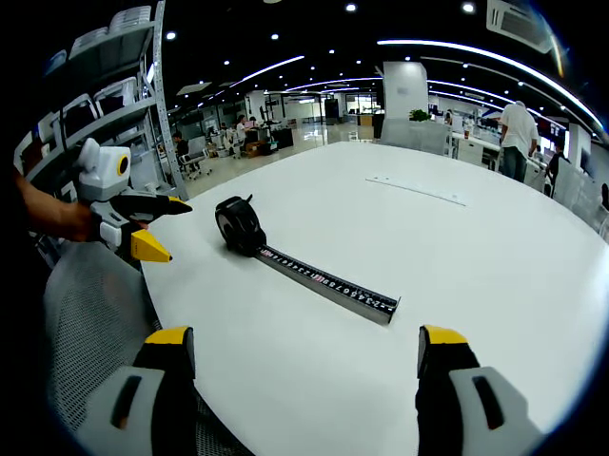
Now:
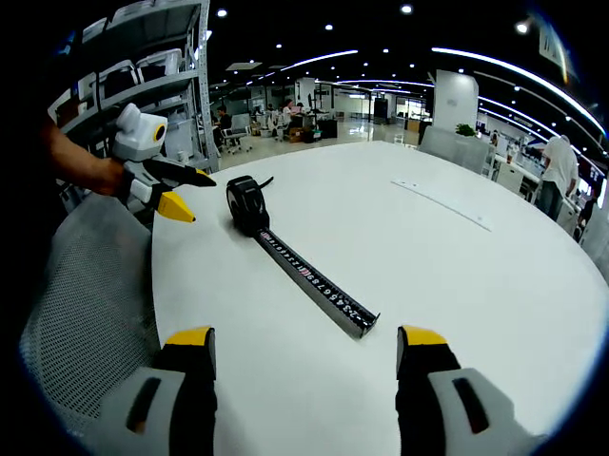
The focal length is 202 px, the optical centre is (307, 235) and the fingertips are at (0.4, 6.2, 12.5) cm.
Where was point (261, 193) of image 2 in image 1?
[253, 211]
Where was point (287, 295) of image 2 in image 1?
[308, 304]
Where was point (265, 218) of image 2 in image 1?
[261, 236]
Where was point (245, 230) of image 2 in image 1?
[243, 251]
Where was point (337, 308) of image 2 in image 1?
[361, 302]
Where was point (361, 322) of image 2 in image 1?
[385, 308]
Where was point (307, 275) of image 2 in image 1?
[322, 280]
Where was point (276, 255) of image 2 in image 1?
[283, 268]
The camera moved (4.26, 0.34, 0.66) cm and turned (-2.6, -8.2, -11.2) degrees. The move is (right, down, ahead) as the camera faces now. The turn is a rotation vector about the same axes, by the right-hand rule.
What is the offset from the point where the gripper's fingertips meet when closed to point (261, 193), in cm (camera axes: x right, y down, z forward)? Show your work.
Same point in image 1: (253, 211)
Lens distortion: small
Without the rotation = (253, 211) rotated by (2.6, 8.2, 11.2) degrees = (289, 195)
Disparity in x = 289 - 261 = 28 px
Pixels from centre = 289 - 307 = -18 px
Depth = (focal length * move right - pixels from centre * move ahead) / disparity = (202 * 4.26 - (-18) * 0.66) / 28 = (860.52 - (-11.88)) / 28 = 872.4 / 28 = 31.2 cm
Right of the camera ~ -7.5 cm
Down from the camera ~ -6.8 cm
From the fingertips = (right, down, depth) - fingertips = (-7.5, -6.8, 31.2) - (0.4, 6.2, 12.5) = (-7.9, -13.0, 18.7) cm
Between the fingers? no
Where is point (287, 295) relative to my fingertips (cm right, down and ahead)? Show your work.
Same point in image 1: (308, 304)
Lens distortion: small
Without the rotation = (308, 304) rotated by (2.6, 8.2, 11.2) degrees = (324, 296)
Disparity in x = 324 - 287 = 37 px
Pixels from centre = 324 - 307 = 17 px
Depth = (focal length * move right - pixels from centre * move ahead) / disparity = (202 * 4.26 - 17 * 0.66) / 37 = (860.52 - 11.22) / 37 = 849.3 / 37 = 23.0 cm
Right of the camera ~ -2.4 cm
Down from the camera ~ 7.2 cm
From the fingertips = (right, down, depth) - fingertips = (-2.4, 7.2, 23.0) - (0.4, 6.2, 12.5) = (-2.8, 1.0, 10.5) cm
Between the fingers? no
